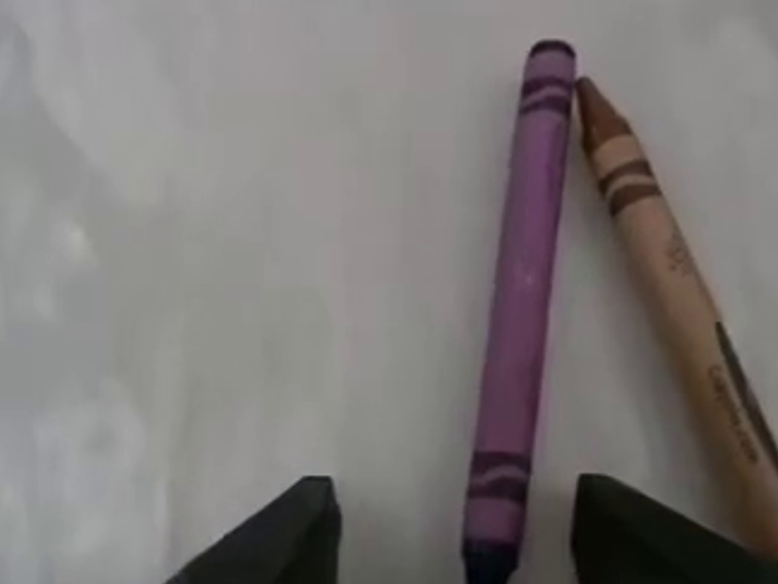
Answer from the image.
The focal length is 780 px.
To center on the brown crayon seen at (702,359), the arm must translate right.
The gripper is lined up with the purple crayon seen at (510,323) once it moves 1 centimeter to the right and 2 centimeters up.
